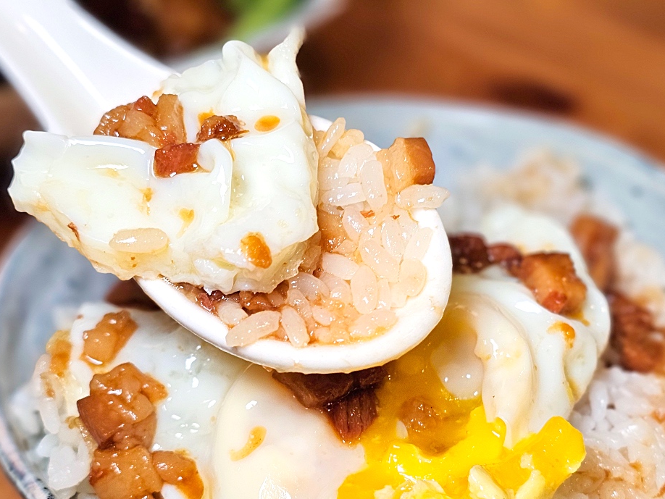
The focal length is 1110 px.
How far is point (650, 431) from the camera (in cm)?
20.0
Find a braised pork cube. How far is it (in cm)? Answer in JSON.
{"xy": [131, 491], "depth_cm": 18.4}
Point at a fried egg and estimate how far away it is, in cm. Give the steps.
Location: (413, 452)
Edge pixels: (69, 404), (587, 387)
Apparent size = sqrt((587 - 69)**2 + (404 - 387)**2) = 518 px
True size ~ 8.4 cm
Distance from the camera = focal length * true size / apparent size = 1110 * 8.4 / 518 = 18.0 cm
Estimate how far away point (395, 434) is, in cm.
18.1
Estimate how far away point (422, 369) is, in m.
0.185
